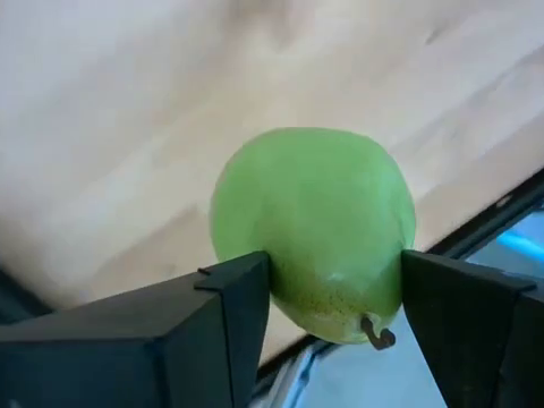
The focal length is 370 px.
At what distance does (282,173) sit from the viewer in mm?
118

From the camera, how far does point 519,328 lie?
5.9 centimetres

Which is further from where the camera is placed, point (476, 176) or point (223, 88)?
point (476, 176)

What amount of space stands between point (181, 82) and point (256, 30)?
53mm

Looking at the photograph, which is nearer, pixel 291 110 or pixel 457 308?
pixel 457 308

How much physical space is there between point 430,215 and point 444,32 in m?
0.128

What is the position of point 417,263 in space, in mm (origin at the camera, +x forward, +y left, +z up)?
(92, -38, -15)

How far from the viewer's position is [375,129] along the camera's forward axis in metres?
0.236

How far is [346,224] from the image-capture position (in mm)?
104

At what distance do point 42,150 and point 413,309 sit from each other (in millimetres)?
217

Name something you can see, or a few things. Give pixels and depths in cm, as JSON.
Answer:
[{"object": "green apple", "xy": [314, 227], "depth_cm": 10.5}]

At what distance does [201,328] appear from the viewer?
56mm

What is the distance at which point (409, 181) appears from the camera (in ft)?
0.840

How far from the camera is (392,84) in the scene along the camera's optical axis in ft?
0.741

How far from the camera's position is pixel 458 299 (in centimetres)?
7.5

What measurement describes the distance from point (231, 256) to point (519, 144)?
249 millimetres

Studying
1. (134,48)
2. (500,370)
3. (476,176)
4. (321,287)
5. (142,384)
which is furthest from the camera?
(476,176)

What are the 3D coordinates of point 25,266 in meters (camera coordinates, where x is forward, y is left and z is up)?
(0.241, 0.155, -0.040)
